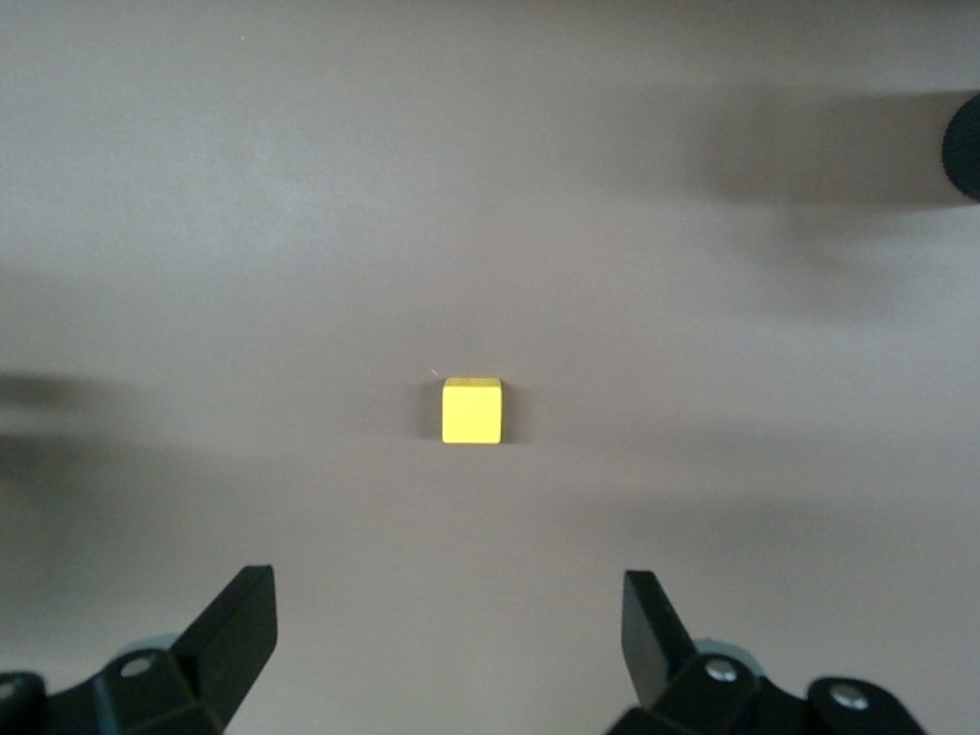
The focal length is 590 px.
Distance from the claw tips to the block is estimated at 341 millimetres.
